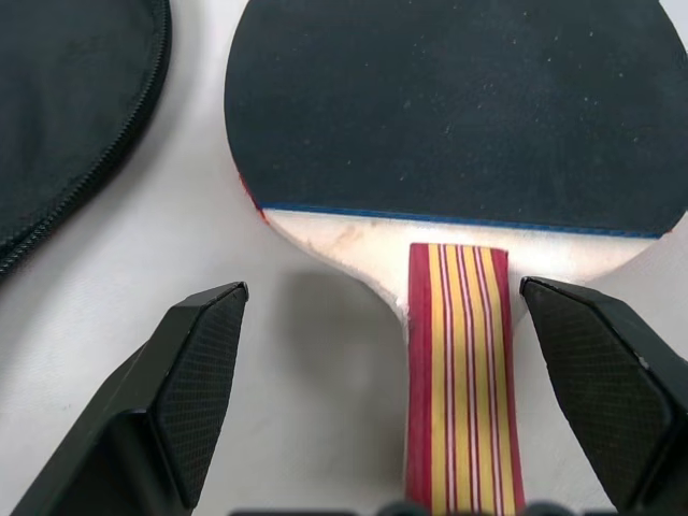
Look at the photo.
### please estimate depth for the table tennis paddle at pixel <452, 119>
5.1 inches

### Is the surface at <149, 354> nearer to the camera than the surface at <298, 145>, or the other way round?
The surface at <149, 354>

### How far does the camera sit from the surface at <278, 217>?
4.8 inches

### Determine whether the surface at <487, 443> is positioned farther from the camera than the surface at <462, 235>.
No

### Estimate the camera's range to the surface at <464, 42>.
5.5 inches

### what is distance of the surface at <499, 401> to the camera
3.6 inches

### Tell me how far it is between the surface at <464, 42> and the table tennis paddle at pixel <452, 119>.
1.3 inches

